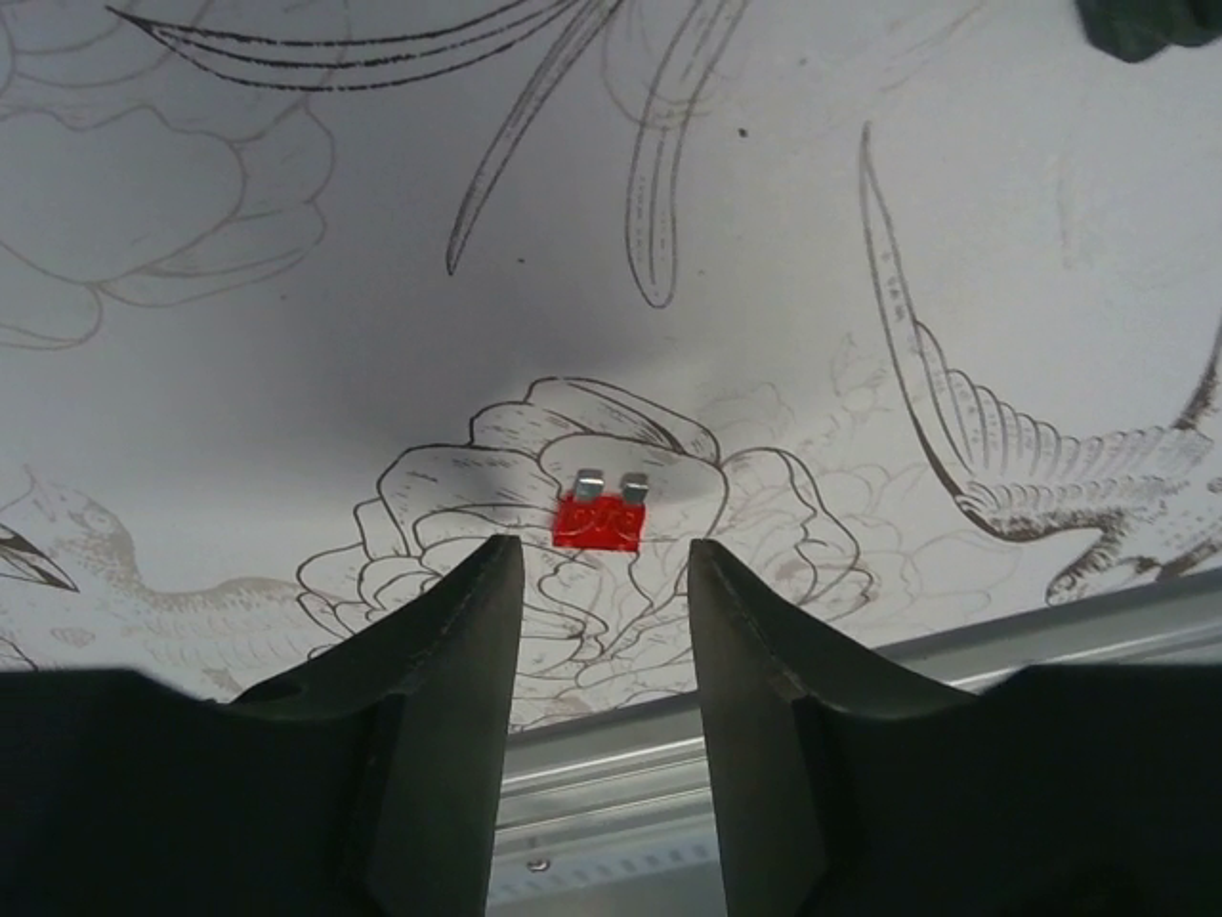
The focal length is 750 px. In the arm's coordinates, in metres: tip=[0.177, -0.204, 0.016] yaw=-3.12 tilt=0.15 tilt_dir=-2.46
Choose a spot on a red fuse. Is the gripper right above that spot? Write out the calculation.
Red fuse: at (596, 520)
Spot straight below the gripper: (576, 516)
Error right in the image: about 0.004 m
Error up in the image: about -0.002 m
Image right, in the arm's axes = (cos(yaw), sin(yaw)) = (cos(-3.12), sin(-3.12)) = (-1.000, -0.022)
Image up, in the arm's axes = (-sin(yaw), cos(yaw)) = (0.022, -1.000)
Move = error right * image right + error up * image up = 0.004 * (-1.000, -0.022) + (-0.002) * (0.022, -1.000) = (-0.004, 0.002) m
New position = tip + move = (0.177, -0.204) + (-0.004, 0.002) = (0.173, -0.202) m
Length of the move = sqrt((-0.004)^2 + 0.002^2) = 0.004 m
Lined up (within 0.02 m)? 0.004 < 0.02, so yes
